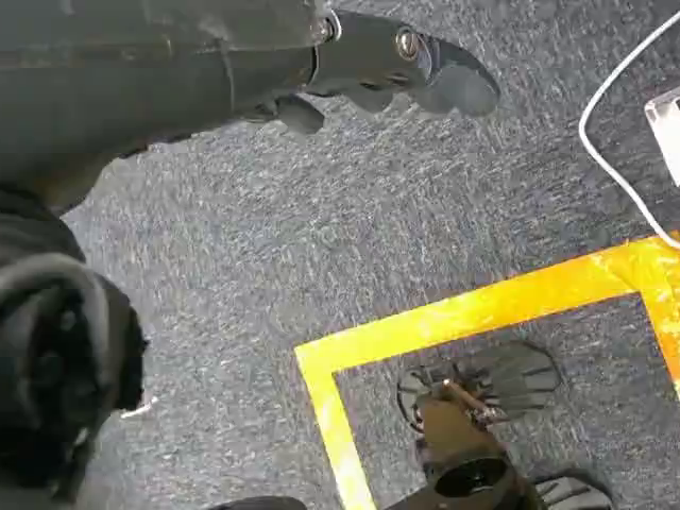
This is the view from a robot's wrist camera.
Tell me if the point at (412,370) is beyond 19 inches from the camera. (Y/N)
Y.
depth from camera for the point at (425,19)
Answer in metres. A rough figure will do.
0.61 metres.
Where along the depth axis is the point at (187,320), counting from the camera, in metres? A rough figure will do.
0.88 metres.
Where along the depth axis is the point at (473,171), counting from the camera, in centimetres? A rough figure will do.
59 centimetres.
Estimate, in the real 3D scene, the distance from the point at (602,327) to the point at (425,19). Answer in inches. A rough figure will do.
18 inches.
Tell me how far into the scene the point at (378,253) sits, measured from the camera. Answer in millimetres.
667 millimetres.
